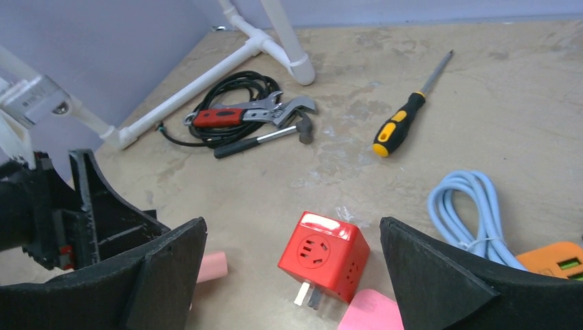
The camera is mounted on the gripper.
gripper tip distance to the pink block at (373, 314): 16.1 cm
the red cube socket at (324, 257) left or right of hand: Right
forward distance from the fingertips along the gripper's axis to the red cube socket at (324, 257): 3.8 cm
